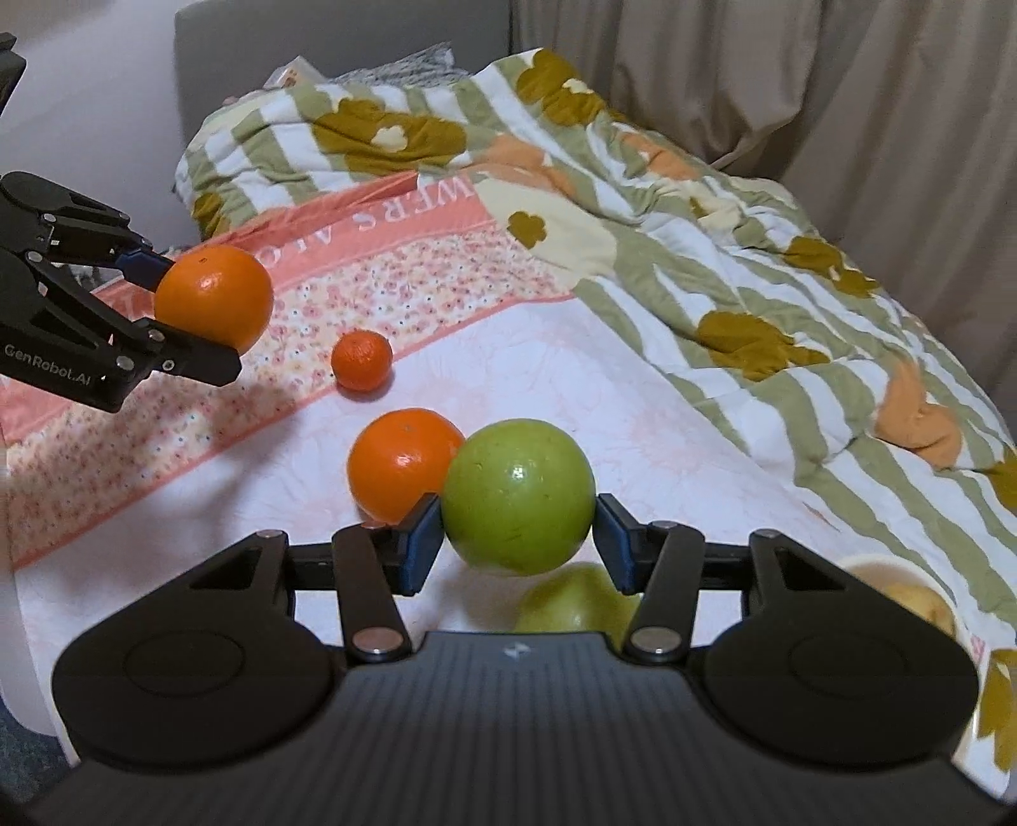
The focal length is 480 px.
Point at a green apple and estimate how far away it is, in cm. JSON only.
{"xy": [520, 488], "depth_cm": 12.3}
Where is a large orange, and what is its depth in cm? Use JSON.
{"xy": [217, 297], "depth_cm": 16.8}
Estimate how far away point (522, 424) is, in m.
0.139
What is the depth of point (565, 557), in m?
0.127
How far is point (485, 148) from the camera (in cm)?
86.3
